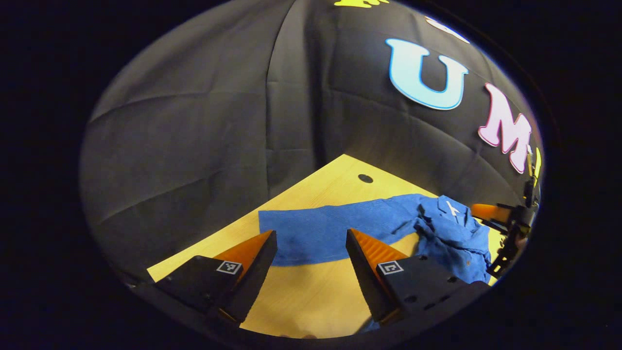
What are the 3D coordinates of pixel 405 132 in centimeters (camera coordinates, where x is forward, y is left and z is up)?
(47.4, -35.2, 18.9)

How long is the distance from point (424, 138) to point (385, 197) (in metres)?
0.30

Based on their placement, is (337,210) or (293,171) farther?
(293,171)

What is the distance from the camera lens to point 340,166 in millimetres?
545

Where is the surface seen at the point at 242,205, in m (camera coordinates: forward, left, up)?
(0.691, 0.327, -0.150)

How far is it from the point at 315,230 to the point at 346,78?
0.61 m

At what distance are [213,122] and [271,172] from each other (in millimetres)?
380

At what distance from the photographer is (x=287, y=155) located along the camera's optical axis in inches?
28.11

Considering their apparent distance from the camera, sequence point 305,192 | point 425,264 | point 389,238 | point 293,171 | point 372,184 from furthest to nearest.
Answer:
point 293,171 > point 372,184 > point 305,192 > point 389,238 > point 425,264

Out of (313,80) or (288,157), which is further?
(288,157)

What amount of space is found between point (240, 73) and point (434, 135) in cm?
77.8

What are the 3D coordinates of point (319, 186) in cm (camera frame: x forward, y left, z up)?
(41.4, -2.6, -2.5)

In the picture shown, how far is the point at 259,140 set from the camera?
62.1 centimetres

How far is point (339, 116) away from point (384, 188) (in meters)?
0.37

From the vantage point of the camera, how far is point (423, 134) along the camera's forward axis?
1.420 feet

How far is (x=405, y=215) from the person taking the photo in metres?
0.33

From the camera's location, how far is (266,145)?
654 mm

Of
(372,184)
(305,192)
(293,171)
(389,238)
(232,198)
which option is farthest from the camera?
(293,171)

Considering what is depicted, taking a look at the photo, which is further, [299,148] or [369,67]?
[299,148]

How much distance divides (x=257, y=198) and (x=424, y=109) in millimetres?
851

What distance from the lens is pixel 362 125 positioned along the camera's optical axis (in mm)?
552

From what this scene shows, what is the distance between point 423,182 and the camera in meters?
0.51

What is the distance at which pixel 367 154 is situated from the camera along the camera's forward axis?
0.60 metres
